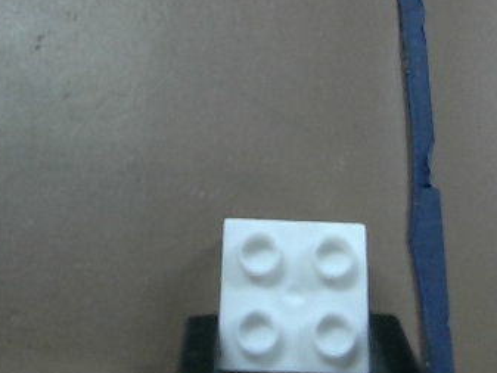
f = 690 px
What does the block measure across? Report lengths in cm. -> 3.0 cm
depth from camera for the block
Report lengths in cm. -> 14.4 cm
